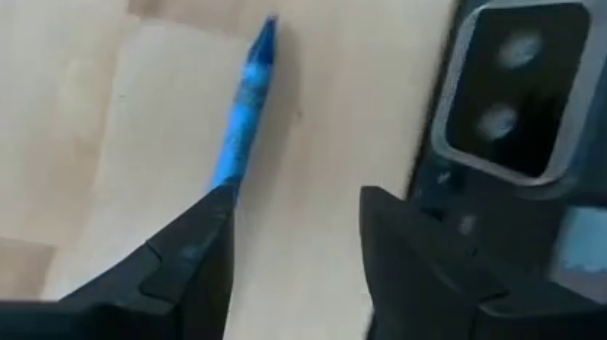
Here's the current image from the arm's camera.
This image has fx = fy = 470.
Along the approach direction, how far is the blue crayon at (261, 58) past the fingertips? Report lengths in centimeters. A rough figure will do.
The blue crayon at (261, 58) is 4cm ahead.
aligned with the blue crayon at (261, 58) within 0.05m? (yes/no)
yes
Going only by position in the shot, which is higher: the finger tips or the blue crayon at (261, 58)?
The blue crayon at (261, 58) is higher in the shot.
